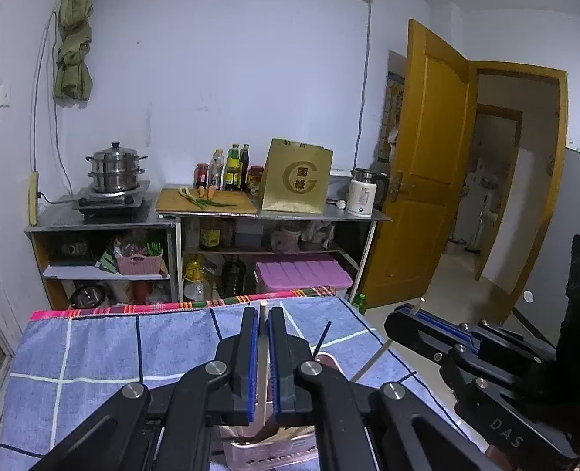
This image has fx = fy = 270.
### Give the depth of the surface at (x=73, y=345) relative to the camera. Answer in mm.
353 mm

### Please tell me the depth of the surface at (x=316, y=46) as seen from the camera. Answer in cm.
134.9 cm

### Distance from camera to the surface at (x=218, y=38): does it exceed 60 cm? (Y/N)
Y

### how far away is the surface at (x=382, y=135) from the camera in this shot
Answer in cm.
173.9 cm

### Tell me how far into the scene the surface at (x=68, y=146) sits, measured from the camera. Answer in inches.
42.1 in

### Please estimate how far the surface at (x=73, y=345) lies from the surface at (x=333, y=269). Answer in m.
1.446 m

